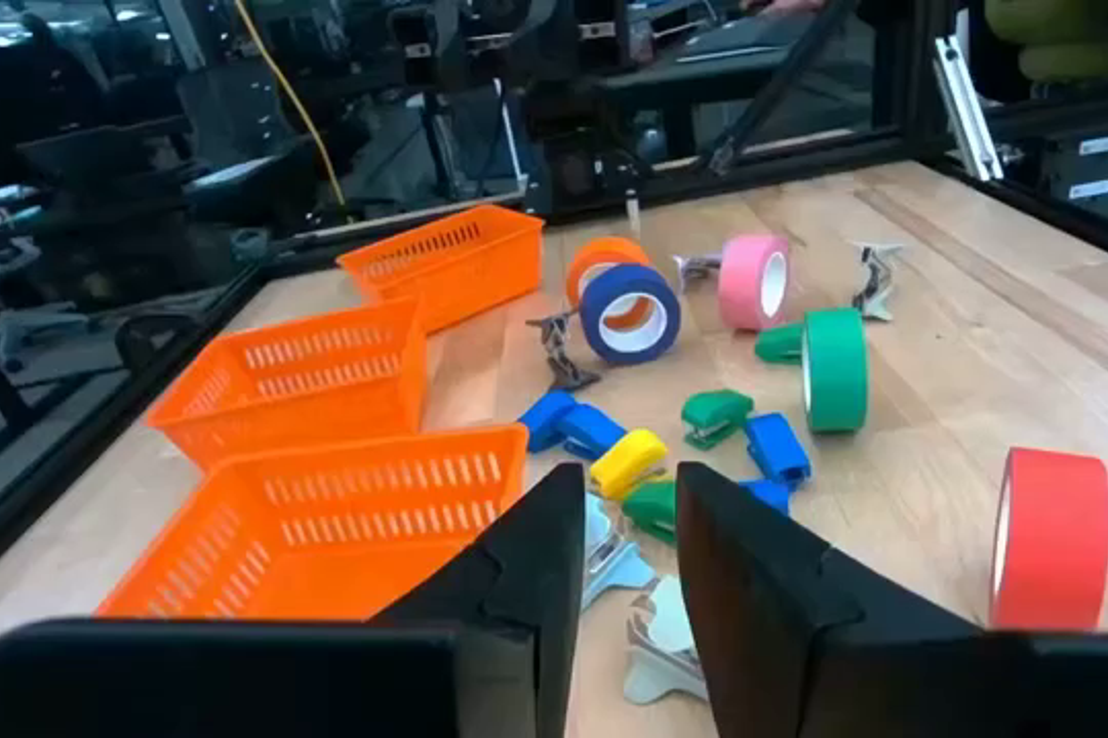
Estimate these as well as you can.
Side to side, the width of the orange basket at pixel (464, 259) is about 14.5 centimeters.
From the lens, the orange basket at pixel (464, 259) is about 53.3 centimeters away.
